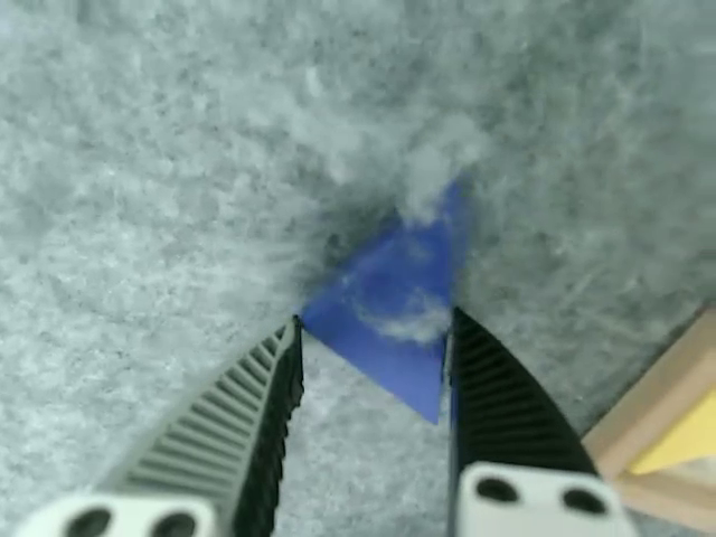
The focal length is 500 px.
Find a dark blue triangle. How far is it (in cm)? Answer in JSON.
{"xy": [392, 301], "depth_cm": 11.5}
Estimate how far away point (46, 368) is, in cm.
12.6
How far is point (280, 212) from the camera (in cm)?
10.5
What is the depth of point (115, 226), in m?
0.107
